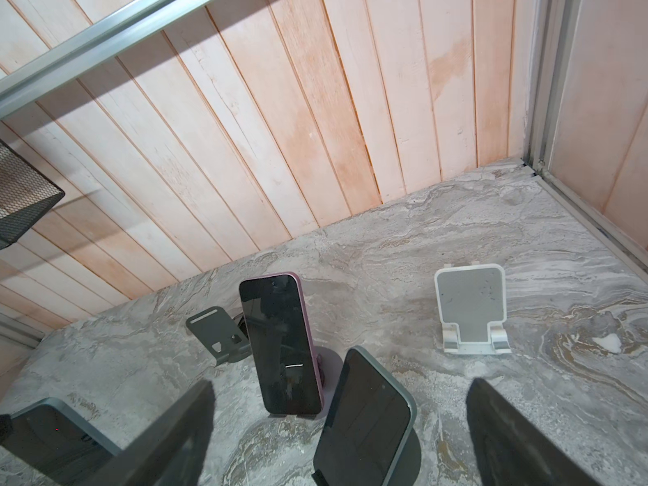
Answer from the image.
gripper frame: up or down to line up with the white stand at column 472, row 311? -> The gripper should go down.
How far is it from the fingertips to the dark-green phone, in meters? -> That's about 0.164 m.
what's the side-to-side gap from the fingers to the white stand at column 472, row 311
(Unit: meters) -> Estimate: 0.145 m to the right.
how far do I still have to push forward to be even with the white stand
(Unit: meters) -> Around 0.165 m to go.
